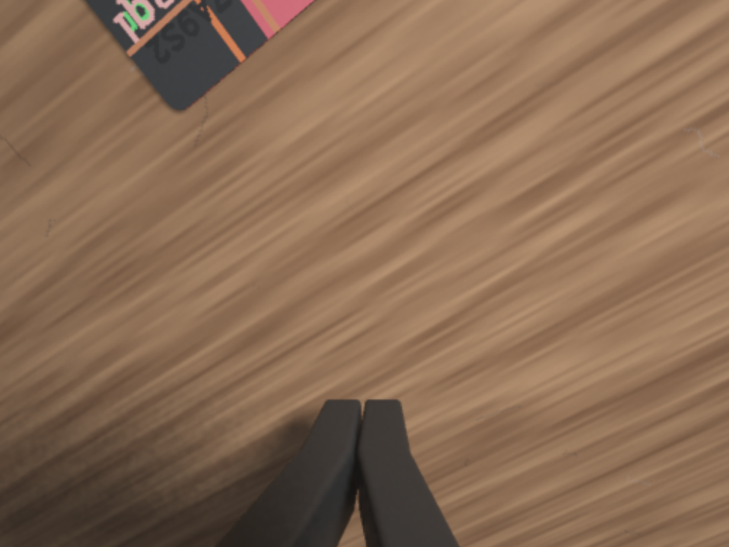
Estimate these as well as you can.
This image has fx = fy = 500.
Q1. How far is the spot at (436,157) from where the picture was taken?
A1. 107 millimeters

Q2. How far from the spot at (450,291) is the spot at (378,175)?
A2. 31 millimeters

Q3. Please tell me the depth of the spot at (628,280) as seen from the camera.
A3. 110 millimeters

Q4. Depth to the spot at (645,534), please.
A4. 130 millimeters

Q5. Give me the depth of the spot at (556,54).
A5. 99 millimeters

Q6. Estimate the camera's range to the spot at (450,291).
A6. 116 millimeters

